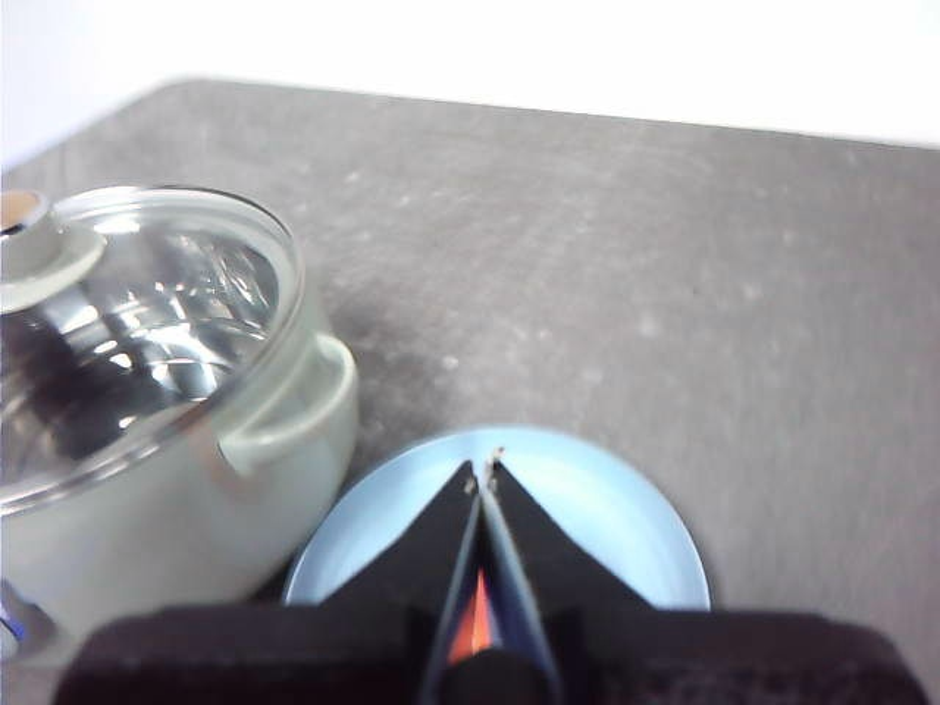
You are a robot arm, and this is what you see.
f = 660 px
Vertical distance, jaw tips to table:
21.6 cm
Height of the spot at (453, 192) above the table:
0.0 cm
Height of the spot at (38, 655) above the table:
5.6 cm
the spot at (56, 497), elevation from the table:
13.9 cm
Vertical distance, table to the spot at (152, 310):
7.0 cm
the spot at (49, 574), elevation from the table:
10.2 cm
